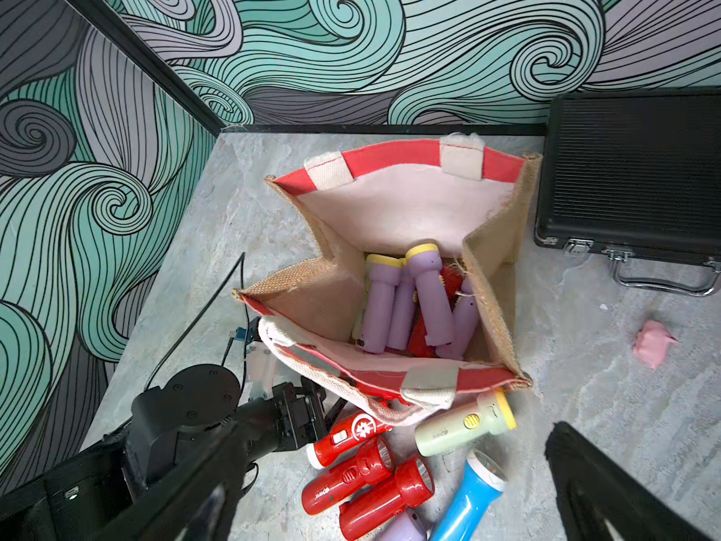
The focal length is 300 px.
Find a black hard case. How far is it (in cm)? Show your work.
Pixel: (677, 175)
Edge pixels: (674, 90), (674, 262)
Apparent span = 262 - 90 = 172 px
Physical span ~ 21.3 cm
Depth = focal length * physical span / apparent span = 300 * 21.3 / 172 = 37.2 cm
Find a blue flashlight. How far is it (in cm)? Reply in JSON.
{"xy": [482, 485], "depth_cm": 33.9}
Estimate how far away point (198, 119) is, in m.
0.70
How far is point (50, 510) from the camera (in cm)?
21.5
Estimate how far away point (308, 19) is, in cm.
46.0
